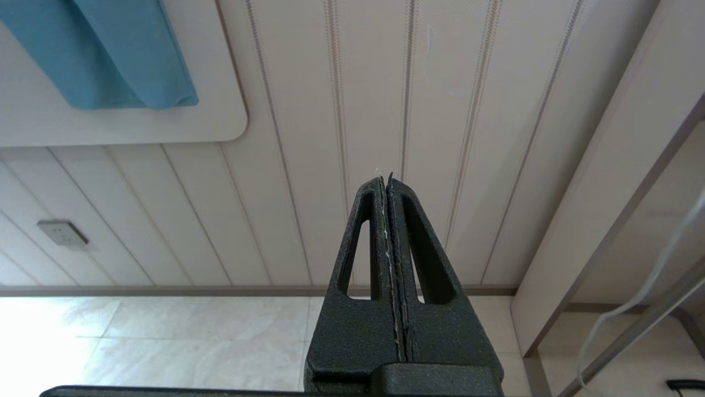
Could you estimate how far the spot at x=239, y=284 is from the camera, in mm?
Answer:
Somewhere near 1098 mm.
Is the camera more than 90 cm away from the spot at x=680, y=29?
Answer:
No
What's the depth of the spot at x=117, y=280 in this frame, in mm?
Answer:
Approximately 1095 mm.
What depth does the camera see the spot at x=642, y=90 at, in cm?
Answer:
The spot at x=642, y=90 sits about 53.9 cm away.
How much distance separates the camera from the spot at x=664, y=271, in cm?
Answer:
Around 89.6 cm.
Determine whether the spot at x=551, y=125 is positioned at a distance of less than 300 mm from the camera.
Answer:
No
